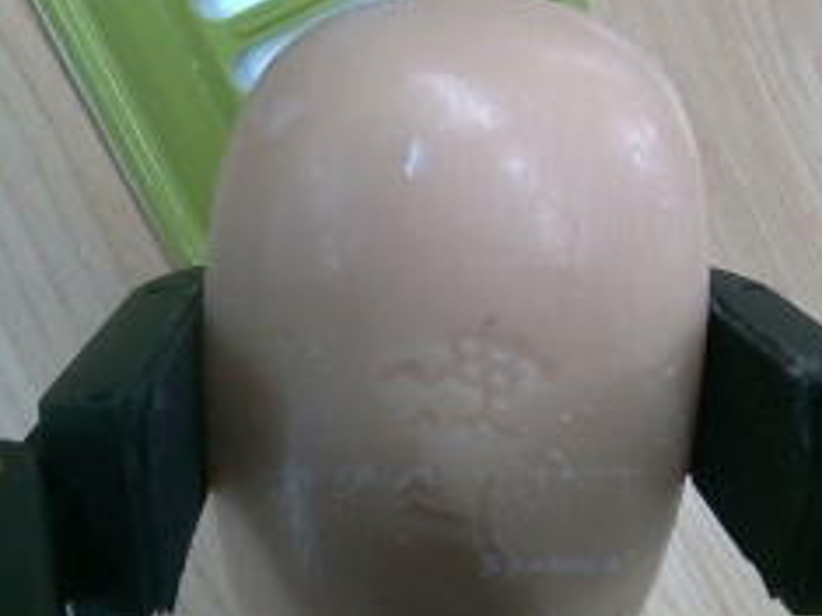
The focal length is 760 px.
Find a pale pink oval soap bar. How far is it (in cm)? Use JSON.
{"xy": [456, 299], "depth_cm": 7.4}
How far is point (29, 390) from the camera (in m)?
0.174
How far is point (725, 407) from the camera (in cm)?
8.4
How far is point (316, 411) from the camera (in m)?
0.078
